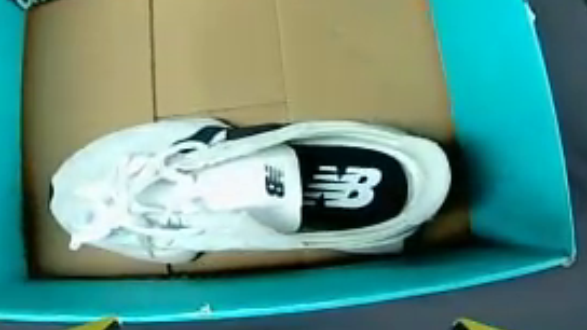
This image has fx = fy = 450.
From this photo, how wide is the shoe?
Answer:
The true width of the shoe is 0.077 m.
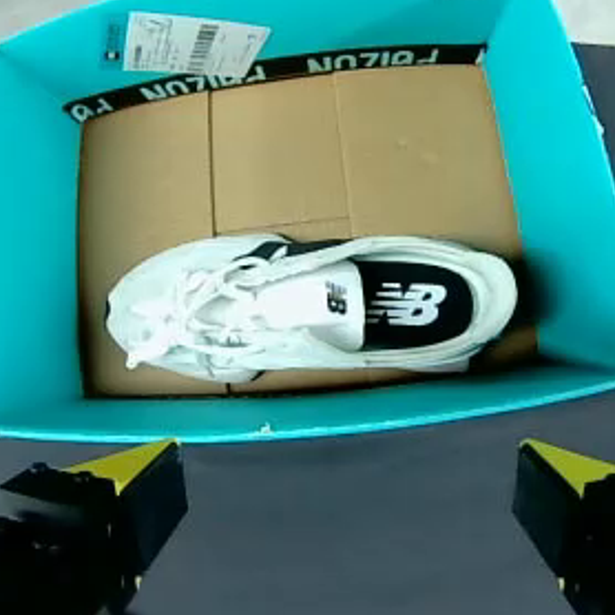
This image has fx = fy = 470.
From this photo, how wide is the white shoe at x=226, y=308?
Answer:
The true width of the white shoe at x=226, y=308 is 0.077 m.
